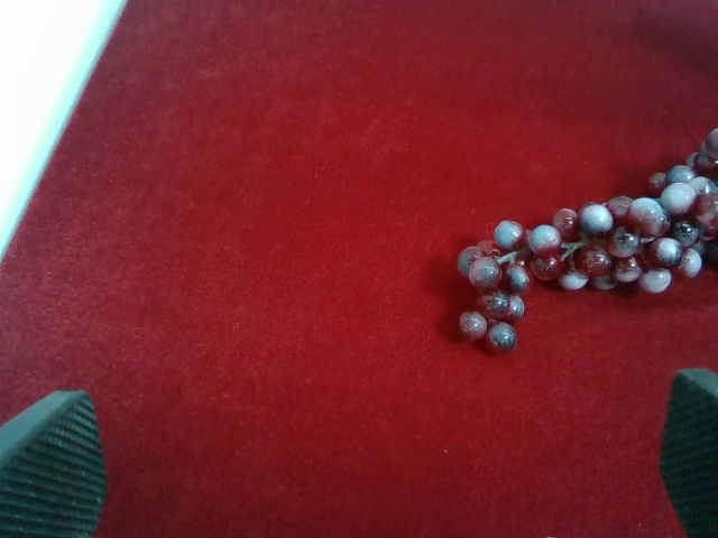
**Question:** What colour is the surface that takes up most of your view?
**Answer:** It is a deep red.

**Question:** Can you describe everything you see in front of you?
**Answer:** A bunch of frosted, dark red and greyish grapes lies on a red, fabric-like surface and runs off the right side of my view. A bright white area crosses the top left corner. My two ridged gripper fingers show at the lower left and lower right edges.

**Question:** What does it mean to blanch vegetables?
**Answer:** Boiling them briefly, then cooling them in ice water.

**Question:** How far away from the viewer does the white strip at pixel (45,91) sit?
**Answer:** 49.3 centimetres

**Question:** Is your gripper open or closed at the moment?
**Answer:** My gripper is open, with its two fingers far apart.

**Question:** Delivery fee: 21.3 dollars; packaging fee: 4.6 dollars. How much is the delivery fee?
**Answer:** The delivery fee is 21.3 dollars.

